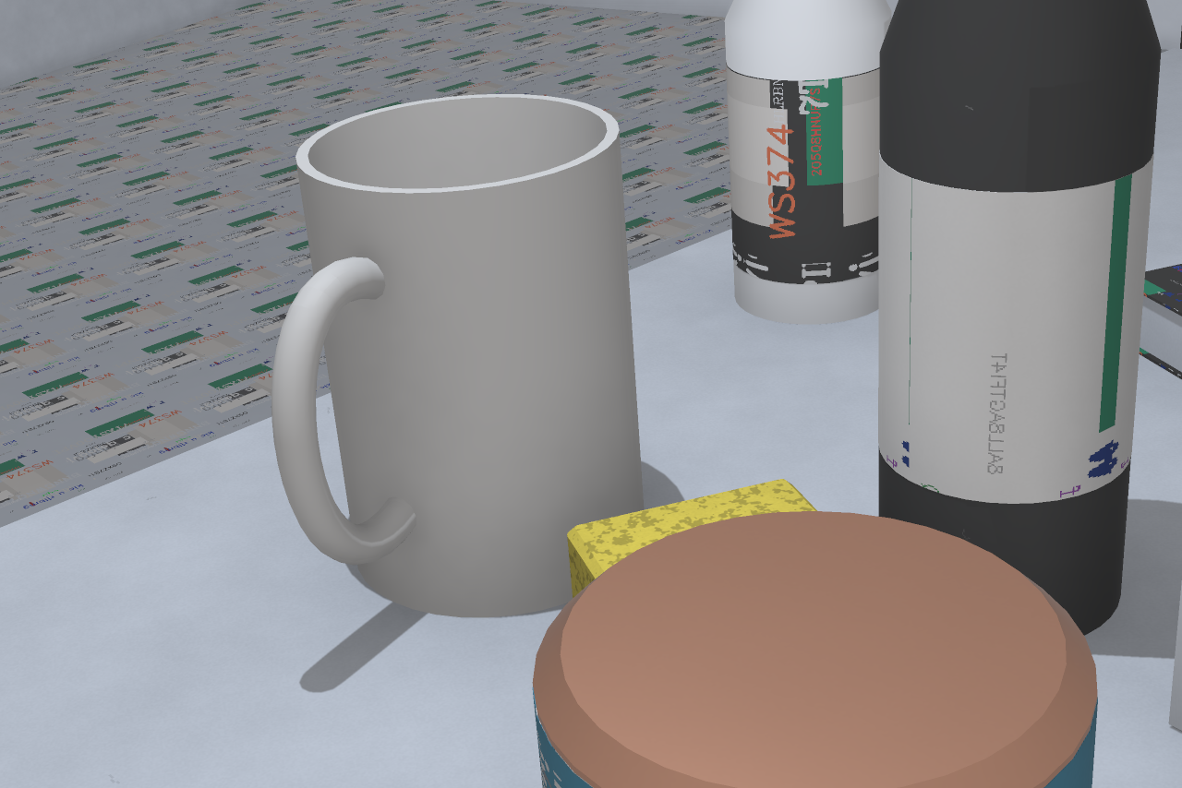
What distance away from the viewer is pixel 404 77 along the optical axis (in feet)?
12.28

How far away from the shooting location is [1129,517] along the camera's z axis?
0.46 metres

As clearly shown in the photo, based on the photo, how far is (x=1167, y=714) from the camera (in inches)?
15.08

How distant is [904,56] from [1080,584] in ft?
0.44

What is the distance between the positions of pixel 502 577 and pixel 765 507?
6.9 cm

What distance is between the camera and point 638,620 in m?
0.23

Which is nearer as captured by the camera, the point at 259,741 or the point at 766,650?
the point at 766,650

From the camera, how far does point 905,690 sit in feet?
0.70

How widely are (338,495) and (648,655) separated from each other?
0.29 metres

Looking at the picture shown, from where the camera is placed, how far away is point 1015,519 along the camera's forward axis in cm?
39.4

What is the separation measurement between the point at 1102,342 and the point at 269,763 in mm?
210

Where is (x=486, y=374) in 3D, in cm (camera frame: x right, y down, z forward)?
(-2.5, -0.5, 40.9)

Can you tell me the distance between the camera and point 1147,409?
1.696 feet

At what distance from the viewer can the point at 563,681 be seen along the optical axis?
0.22 metres

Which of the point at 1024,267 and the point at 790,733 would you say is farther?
the point at 1024,267

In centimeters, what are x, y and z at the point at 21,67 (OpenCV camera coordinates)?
(-131.1, -75.2, 394.9)

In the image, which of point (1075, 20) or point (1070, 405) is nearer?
point (1075, 20)
